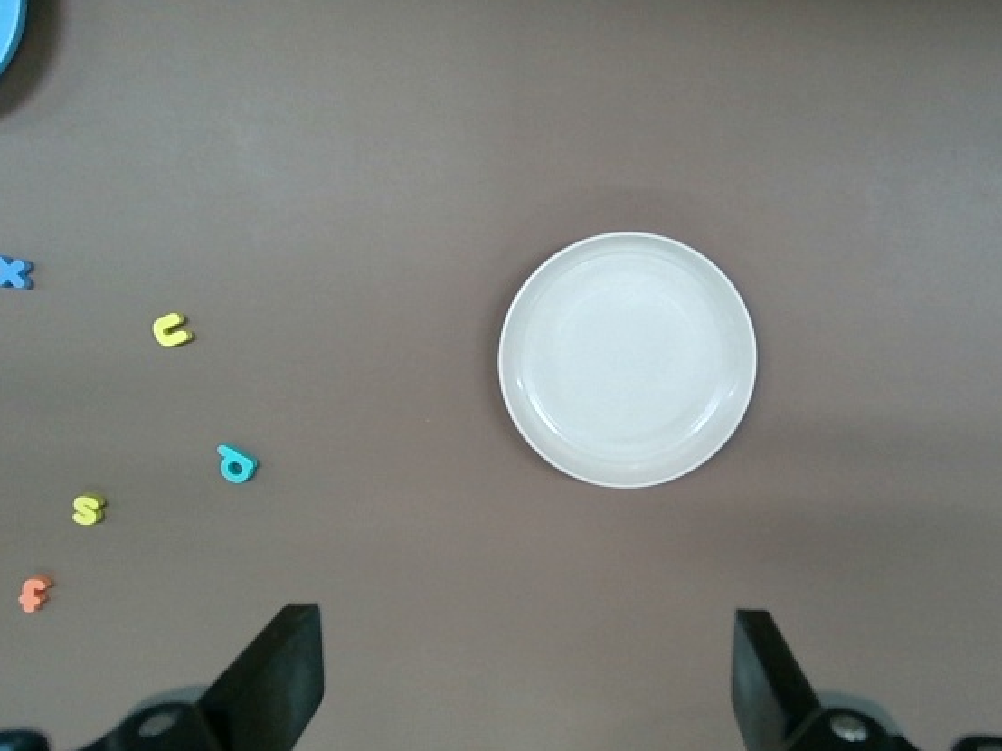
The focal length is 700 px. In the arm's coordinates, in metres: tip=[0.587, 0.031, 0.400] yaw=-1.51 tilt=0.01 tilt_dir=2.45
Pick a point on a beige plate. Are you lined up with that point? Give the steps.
Beige plate: at (628, 359)
Going straight down, the gripper lands at: (563, 385)
Offset right in the picture ≈ 0.051 m
Offset up in the picture ≈ 0.020 m
Picture right, in the arm's axes = (cos(yaw), sin(yaw)) = (cos(-1.51), sin(-1.51)) = (0.061, -0.998)
Picture up, in the arm's axes = (-sin(yaw), cos(yaw)) = (0.998, 0.061)
Move = offset right * picture right + offset up * picture up = 0.051 * (0.061, -0.998) + 0.020 * (0.998, 0.061) = (0.023, -0.050) m
New position = tip + move = (0.587, 0.031) + (0.023, -0.050) = (0.610, -0.019) m
Distance to move = sqrt(0.023^2 + (-0.050)^2) = 0.055 m
Lined up (within 0.02 m)? 0.055 >= 0.02, so no
